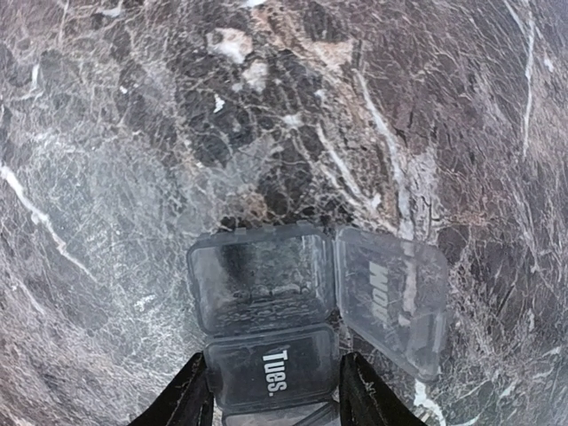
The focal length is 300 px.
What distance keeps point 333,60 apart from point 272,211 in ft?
0.187

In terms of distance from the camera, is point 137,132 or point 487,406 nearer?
point 137,132

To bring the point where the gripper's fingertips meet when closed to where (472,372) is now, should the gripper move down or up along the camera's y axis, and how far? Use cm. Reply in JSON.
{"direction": "down", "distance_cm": 2.7}

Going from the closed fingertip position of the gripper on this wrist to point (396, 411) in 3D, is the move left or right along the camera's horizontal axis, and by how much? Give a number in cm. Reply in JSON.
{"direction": "right", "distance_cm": 2.8}

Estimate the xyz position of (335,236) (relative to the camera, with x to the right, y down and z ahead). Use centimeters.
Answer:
(2.1, 0.8, 10.3)

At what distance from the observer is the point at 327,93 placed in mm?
97

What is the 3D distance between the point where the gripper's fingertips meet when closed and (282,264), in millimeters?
36

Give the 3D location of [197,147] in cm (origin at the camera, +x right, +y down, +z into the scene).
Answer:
(-2.6, -2.2, 9.6)

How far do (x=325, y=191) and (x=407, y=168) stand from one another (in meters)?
0.032

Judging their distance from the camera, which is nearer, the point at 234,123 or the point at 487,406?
the point at 234,123

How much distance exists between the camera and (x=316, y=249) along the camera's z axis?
0.097 metres

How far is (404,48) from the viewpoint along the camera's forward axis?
0.097m

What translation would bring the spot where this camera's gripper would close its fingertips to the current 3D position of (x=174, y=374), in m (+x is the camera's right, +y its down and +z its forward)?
(-0.041, 0.012, 0.011)

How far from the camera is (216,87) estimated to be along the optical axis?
0.094m

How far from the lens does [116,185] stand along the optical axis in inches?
3.76

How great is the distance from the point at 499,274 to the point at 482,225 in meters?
0.027

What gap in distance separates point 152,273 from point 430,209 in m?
0.104

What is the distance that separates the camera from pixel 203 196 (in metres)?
0.098

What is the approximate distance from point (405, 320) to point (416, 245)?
0.031m

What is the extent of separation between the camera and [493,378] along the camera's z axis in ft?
0.387

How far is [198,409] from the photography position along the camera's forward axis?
7.8 centimetres

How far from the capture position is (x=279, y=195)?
0.100 m

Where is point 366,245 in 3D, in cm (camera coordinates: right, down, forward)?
(3.2, 1.1, 10.4)

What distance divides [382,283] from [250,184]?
0.060 metres
